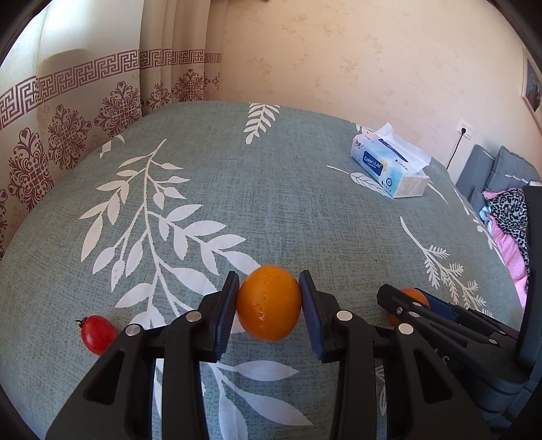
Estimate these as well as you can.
For the spot at (194, 63) versus the spot at (115, 145), closer to the camera is the spot at (115, 145).
Seen from the camera, the spot at (381, 206) lies at a depth of 25 cm.
Of the spot at (250, 168) and the spot at (272, 326), the one nearer the lens is the spot at (272, 326).
The distance from the camera to the spot at (407, 278) is 18 cm.
Judging by eye, the spot at (288, 86) is 85 cm from the camera.
The distance from the spot at (288, 86) to the spot at (250, 168) is 84 cm.
The estimated distance from the spot at (272, 326) to the spot at (115, 145) is 36 cm.
